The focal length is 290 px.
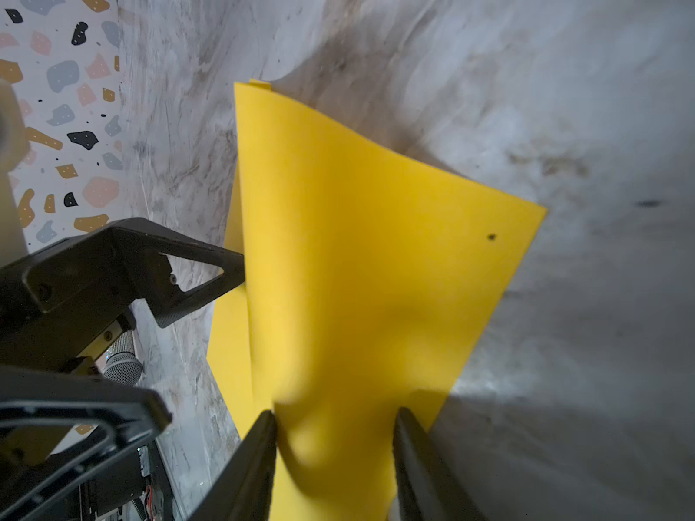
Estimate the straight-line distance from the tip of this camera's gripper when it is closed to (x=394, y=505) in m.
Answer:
0.033

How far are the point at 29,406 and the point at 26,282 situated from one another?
62 millimetres

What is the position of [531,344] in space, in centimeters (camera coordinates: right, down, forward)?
(4.3, 1.8, 7.0)

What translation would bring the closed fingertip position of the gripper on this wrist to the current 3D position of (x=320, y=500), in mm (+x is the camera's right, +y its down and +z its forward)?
(-4, 23, 0)

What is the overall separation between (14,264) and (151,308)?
6.6 centimetres

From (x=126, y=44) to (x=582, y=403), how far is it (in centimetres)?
65.3

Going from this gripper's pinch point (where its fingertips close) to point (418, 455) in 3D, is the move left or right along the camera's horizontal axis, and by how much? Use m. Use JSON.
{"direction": "right", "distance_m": 0.022}

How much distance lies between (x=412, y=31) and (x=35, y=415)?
0.154 metres

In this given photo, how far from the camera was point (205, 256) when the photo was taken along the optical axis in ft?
0.536

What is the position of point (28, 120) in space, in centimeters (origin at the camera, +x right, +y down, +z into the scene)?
(-55.5, -22.9, 48.4)

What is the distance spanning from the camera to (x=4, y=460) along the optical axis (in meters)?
0.092

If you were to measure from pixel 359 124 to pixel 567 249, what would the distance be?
7.3cm

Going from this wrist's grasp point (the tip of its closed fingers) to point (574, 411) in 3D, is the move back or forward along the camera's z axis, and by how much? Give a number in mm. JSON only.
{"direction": "back", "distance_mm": 29}

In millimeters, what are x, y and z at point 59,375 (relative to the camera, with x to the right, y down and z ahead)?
(-87, 32, 85)

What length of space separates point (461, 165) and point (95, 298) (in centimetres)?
18.8

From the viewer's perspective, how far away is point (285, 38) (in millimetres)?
136

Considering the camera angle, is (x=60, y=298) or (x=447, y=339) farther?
(x=60, y=298)

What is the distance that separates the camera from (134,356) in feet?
1.507

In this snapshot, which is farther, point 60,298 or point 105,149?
point 105,149

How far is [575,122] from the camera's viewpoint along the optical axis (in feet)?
0.205

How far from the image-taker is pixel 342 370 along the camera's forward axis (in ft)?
0.304

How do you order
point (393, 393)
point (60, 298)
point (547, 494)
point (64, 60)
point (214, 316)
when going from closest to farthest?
1. point (547, 494)
2. point (393, 393)
3. point (60, 298)
4. point (214, 316)
5. point (64, 60)

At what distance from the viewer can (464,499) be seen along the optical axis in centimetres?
6.2

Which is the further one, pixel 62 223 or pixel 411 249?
pixel 62 223

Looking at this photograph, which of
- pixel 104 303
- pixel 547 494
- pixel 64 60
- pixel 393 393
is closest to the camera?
pixel 547 494

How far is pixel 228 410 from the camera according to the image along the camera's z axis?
0.655 feet

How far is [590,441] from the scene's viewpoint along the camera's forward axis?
2.50 inches
